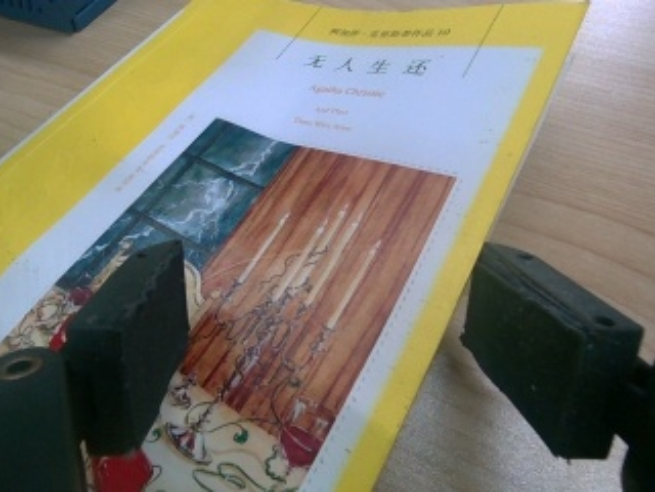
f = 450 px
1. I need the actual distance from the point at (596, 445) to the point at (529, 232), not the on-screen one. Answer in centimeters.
7.5 centimetres
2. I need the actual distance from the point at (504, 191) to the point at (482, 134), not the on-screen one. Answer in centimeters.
1.7 centimetres
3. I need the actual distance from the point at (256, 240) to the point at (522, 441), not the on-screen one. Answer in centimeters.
7.7 centimetres
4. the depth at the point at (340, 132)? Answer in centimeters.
11.6 centimetres
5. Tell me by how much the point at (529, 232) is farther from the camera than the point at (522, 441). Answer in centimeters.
3.0 centimetres
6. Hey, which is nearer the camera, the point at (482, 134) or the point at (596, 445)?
The point at (596, 445)
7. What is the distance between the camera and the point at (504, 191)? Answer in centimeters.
9.1 centimetres
